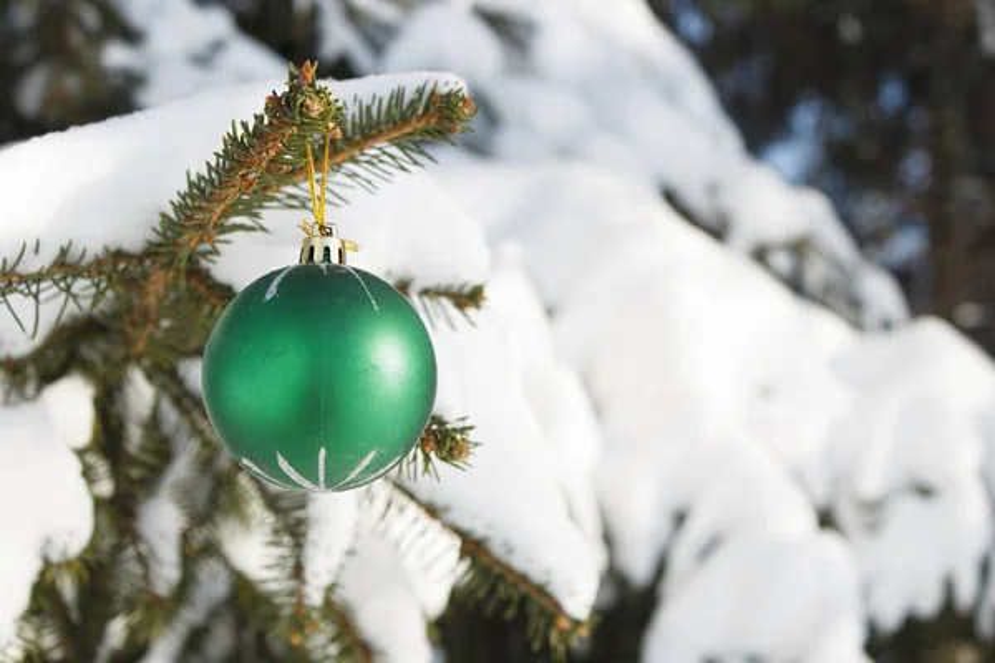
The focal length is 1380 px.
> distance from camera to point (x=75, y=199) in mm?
396
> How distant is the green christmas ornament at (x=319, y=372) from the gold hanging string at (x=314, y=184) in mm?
54
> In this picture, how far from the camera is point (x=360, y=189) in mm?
447
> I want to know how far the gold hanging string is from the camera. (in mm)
365
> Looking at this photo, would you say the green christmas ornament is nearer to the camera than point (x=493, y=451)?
Yes.
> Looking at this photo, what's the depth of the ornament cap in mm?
371
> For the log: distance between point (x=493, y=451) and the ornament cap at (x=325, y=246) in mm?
115
